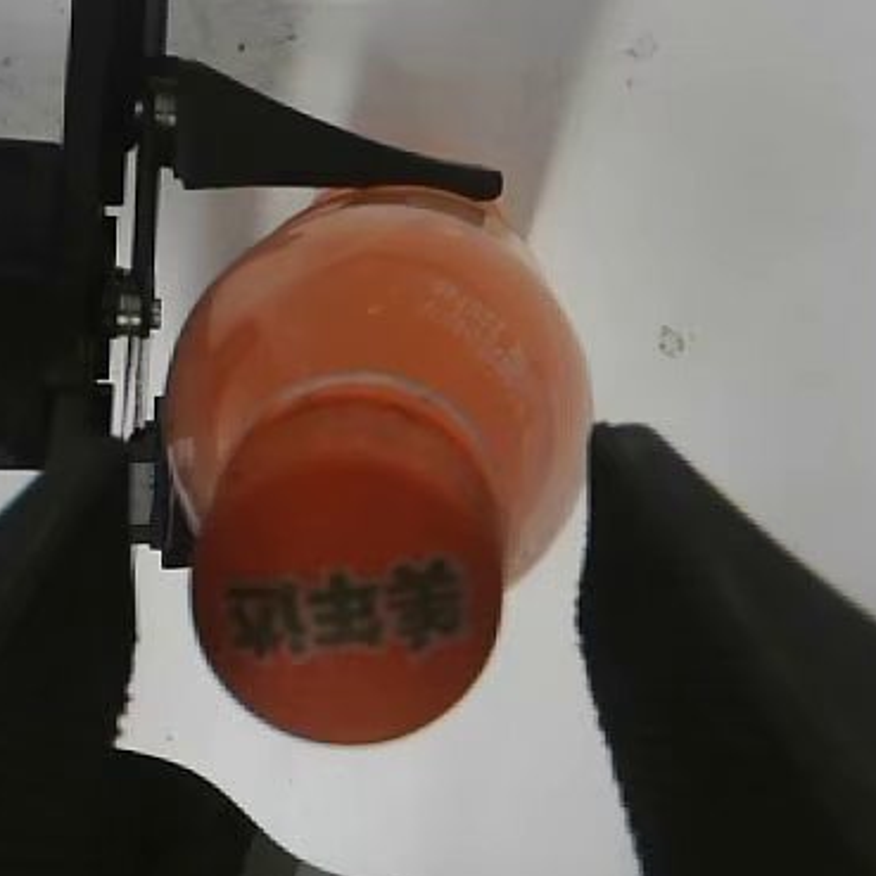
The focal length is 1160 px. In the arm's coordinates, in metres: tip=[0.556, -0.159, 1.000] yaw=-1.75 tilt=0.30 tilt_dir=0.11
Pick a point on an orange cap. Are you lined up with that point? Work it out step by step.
Orange cap: pixel (350, 594)
Where the gripper would land: (362, 524)
Gap right in the image ≈ 0.000 m
Gap up in the image ≈ 0.003 m
Image right, in the arm's axes = (cos(yaw), sin(yaw)) = (cos(-1.75), sin(-1.75)) = (-0.178, -0.984)
Image up, in the arm's axes = (-sin(yaw), cos(yaw)) = (0.984, -0.178)
Move = gap right × image right + gap up × image up = 0.000 × (-0.178, -0.984) + 0.003 × (0.984, -0.178) = (0.003, -0.001) m
Goal = tip + move = (0.556, -0.159) + (0.003, -0.001) = (0.559, -0.160) m
Distance to move = √(0.003² + (-0.001)²) = 0.003 m
Lined up (within 0.02 m)? 0.003 < 0.02, so yes
